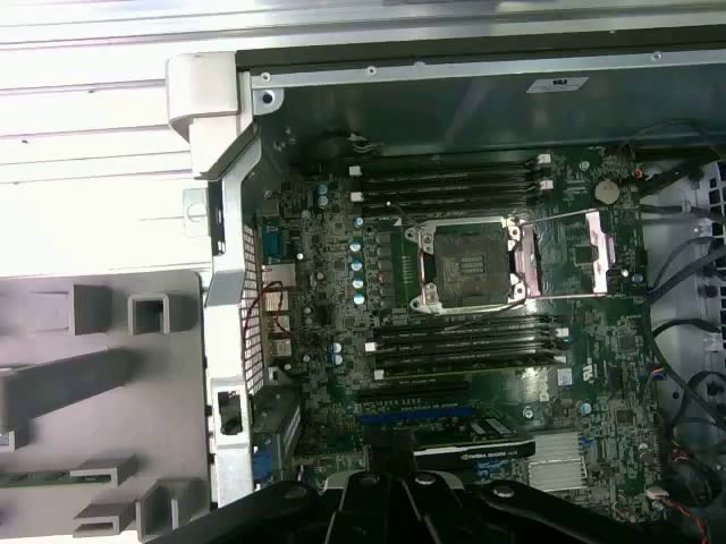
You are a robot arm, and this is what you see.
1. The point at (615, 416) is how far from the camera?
35.7 centimetres
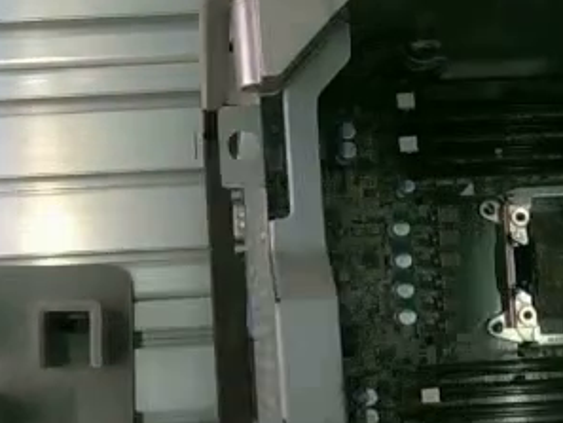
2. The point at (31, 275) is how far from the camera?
35.5 centimetres
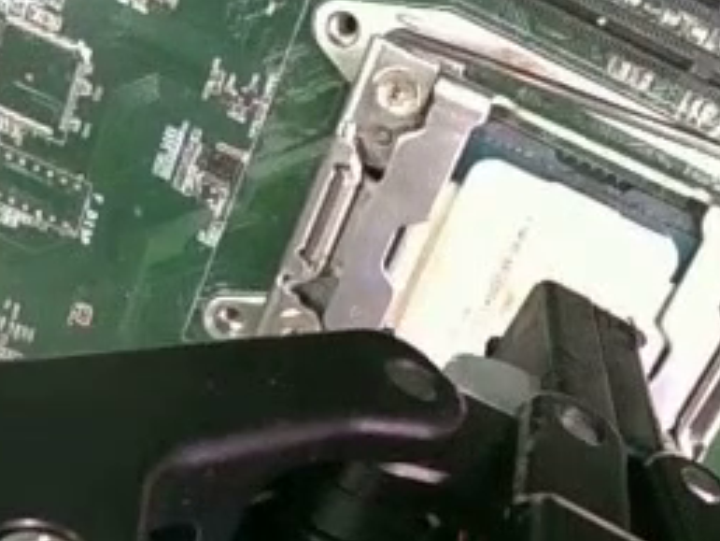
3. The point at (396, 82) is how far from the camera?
18.7 centimetres
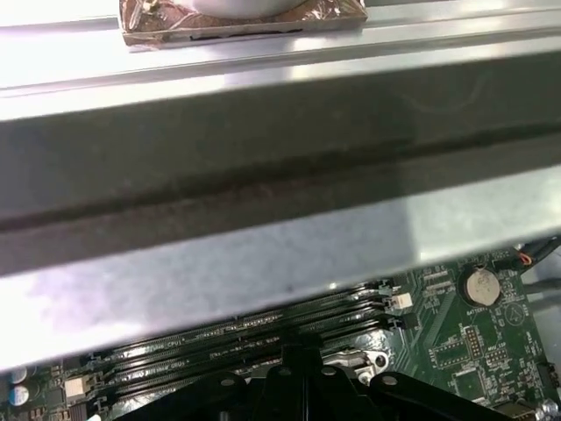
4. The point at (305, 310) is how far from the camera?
17.7 centimetres
